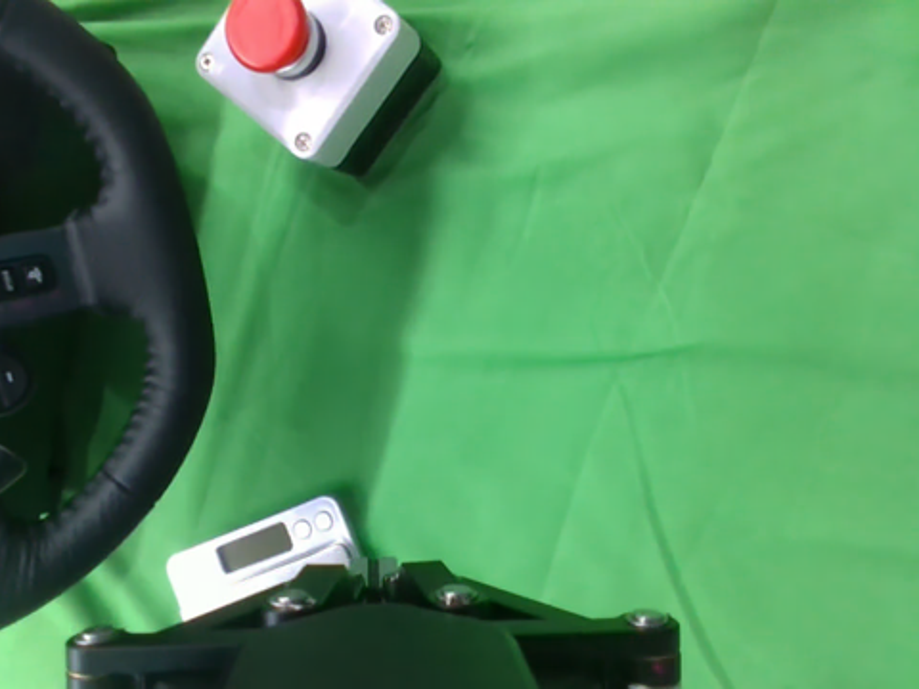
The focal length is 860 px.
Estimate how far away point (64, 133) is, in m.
0.42
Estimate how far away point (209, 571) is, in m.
0.45
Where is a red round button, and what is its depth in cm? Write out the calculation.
Pixel: (265, 31)
Edge pixels: (226, 36), (309, 36)
Size in pixels = 309 - 226 = 83 px
Physical size ≈ 3.3 cm
Distance = focal length * physical size / size in pixels = 860 * 3.3 / 83 = 34.2 cm
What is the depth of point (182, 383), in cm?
37.1
